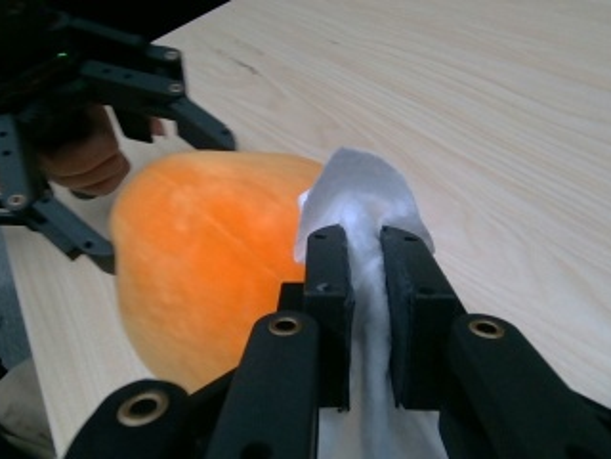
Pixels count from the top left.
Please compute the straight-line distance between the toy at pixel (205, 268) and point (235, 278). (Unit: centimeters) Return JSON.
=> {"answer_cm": 0.9}
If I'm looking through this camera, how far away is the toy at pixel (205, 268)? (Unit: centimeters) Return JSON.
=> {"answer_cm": 10.7}
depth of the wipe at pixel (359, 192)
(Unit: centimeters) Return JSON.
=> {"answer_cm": 12.2}
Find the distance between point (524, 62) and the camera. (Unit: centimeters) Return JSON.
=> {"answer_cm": 32.2}
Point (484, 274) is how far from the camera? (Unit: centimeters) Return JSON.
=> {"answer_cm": 21.5}
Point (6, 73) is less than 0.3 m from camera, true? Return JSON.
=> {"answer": true}
